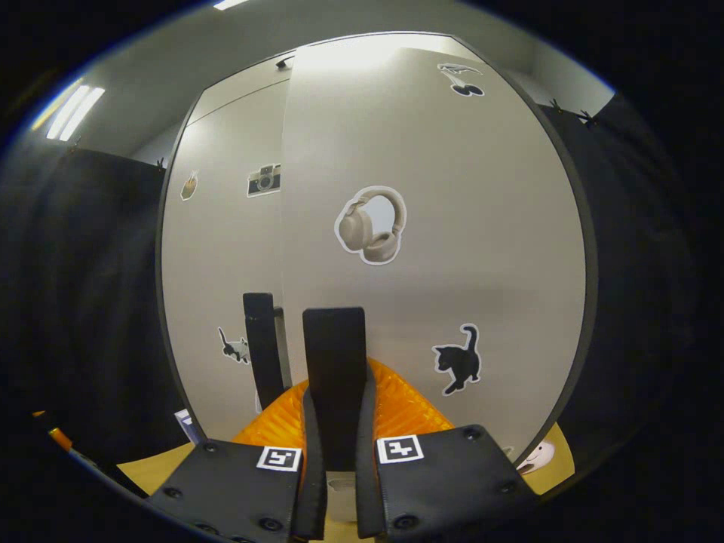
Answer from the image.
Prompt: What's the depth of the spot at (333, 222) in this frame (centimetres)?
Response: 20.7

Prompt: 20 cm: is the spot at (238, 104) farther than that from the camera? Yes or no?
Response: yes

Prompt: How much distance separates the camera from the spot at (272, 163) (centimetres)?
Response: 23.6

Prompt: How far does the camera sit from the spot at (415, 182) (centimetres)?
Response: 19.0

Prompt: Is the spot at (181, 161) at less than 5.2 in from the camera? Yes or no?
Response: no

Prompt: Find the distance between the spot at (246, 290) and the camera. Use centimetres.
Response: 24.1

